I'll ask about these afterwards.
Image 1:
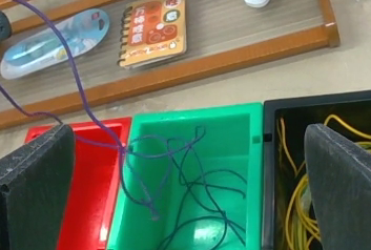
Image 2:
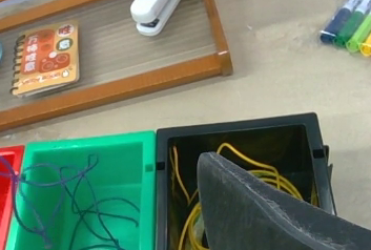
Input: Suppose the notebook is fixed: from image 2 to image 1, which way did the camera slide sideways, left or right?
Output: Left
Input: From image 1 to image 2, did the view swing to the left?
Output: No
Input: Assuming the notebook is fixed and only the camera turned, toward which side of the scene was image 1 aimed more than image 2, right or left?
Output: Left
